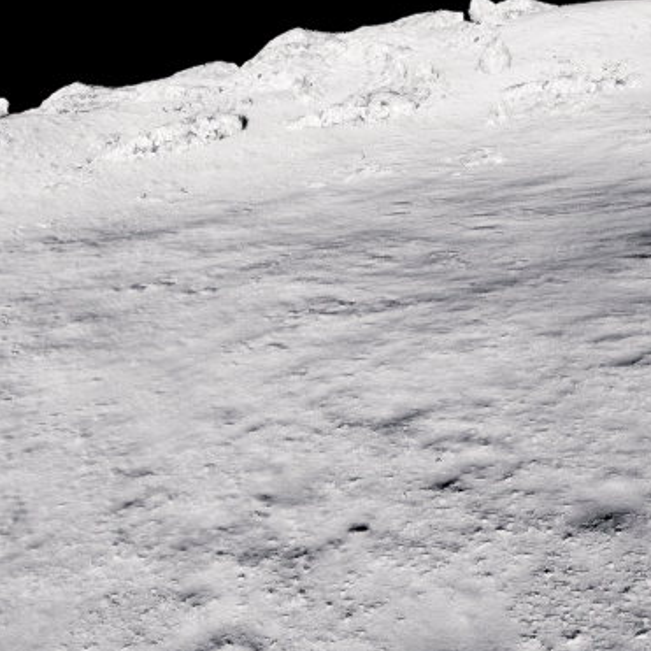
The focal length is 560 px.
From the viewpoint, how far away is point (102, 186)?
4560cm

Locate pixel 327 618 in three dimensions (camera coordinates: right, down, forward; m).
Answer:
(0.03, 3.40, 6.27)

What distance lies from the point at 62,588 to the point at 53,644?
1121mm

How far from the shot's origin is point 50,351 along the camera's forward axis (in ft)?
61.2

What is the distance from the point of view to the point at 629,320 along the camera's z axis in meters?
11.0

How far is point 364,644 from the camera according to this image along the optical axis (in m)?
5.75

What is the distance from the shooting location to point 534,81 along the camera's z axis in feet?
157

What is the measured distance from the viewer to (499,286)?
1493cm

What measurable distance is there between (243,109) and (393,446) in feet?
173

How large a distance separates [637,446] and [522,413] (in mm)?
1966

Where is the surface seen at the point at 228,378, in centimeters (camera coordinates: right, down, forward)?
(-237, 134, 1397)

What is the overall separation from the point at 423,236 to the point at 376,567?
18077 mm

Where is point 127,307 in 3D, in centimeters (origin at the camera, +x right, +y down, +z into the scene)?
(-729, -58, 2117)

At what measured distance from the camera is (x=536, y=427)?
852cm

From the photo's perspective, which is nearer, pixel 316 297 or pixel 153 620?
pixel 153 620

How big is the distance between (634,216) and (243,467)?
666 inches

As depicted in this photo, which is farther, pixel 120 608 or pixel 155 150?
pixel 155 150

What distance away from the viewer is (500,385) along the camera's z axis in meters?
10.0

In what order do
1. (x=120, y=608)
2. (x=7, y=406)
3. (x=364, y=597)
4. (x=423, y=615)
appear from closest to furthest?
(x=423, y=615), (x=364, y=597), (x=120, y=608), (x=7, y=406)

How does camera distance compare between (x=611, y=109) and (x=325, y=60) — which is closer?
(x=611, y=109)

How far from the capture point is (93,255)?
30505 mm

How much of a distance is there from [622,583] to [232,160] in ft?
153

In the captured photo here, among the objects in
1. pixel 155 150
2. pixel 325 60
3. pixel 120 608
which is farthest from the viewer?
pixel 325 60
